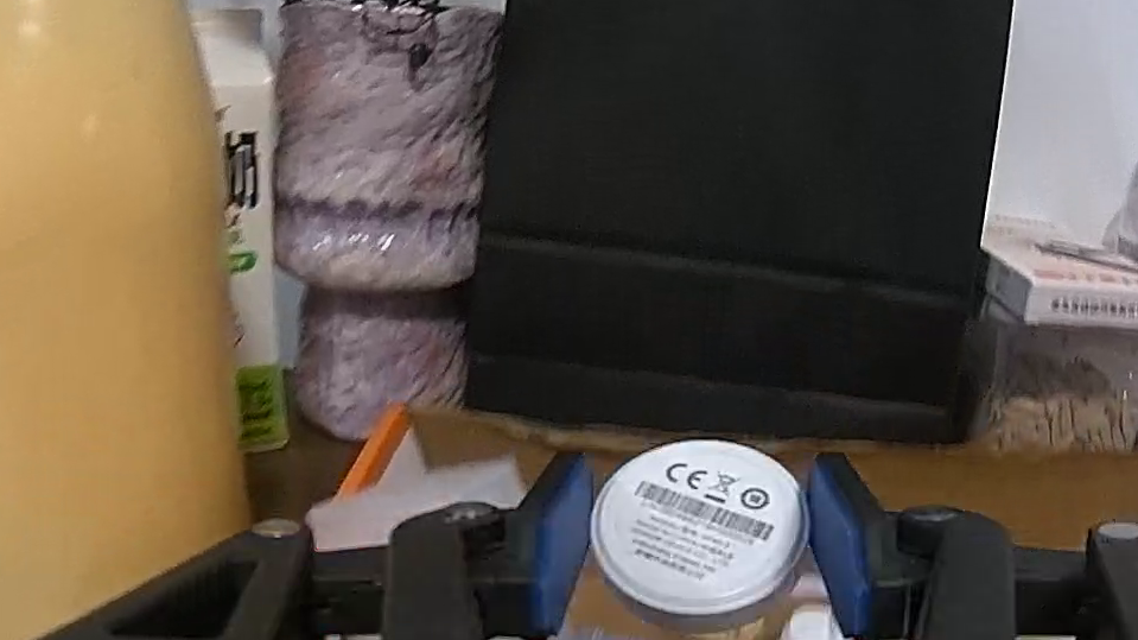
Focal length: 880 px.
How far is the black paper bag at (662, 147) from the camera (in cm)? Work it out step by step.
Physical size ≈ 25.3 cm
Edges: (485, 130), (990, 180)
Apparent size = √((990 - 485)² + (180 - 130)²) = 507 px
Distance from the camera = focal length × physical size / apparent size = 880 × 25.3 / 507 = 43.9 cm
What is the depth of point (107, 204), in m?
0.221
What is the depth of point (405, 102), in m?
0.414
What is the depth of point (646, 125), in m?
0.429
